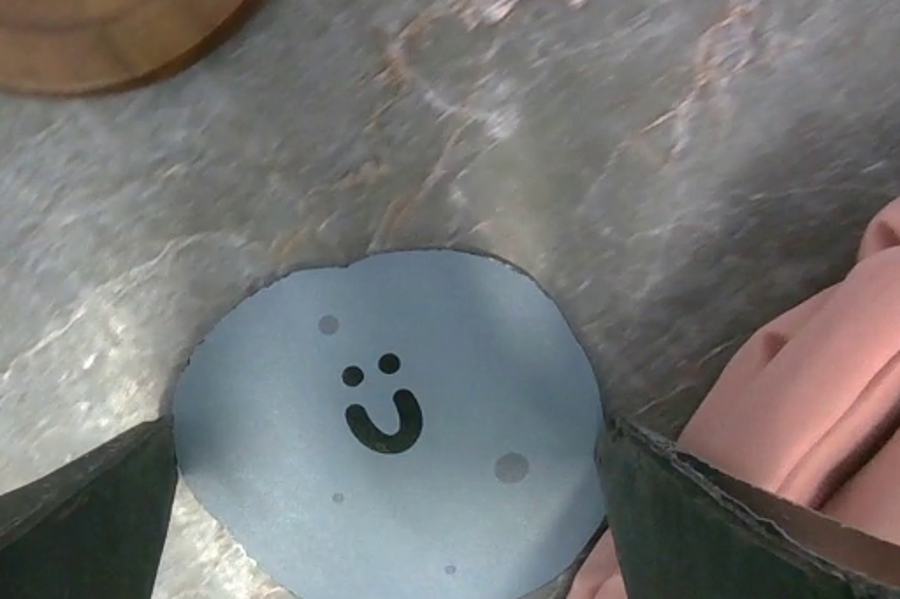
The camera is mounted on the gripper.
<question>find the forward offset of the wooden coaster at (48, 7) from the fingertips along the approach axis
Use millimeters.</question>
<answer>39 millimeters</answer>
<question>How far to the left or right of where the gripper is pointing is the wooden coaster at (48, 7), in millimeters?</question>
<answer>Left 55 millimeters</answer>
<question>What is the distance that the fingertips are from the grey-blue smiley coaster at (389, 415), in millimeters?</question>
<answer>4 millimeters</answer>
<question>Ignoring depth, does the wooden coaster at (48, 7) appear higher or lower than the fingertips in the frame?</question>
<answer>Higher</answer>
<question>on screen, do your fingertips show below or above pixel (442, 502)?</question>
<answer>Above</answer>
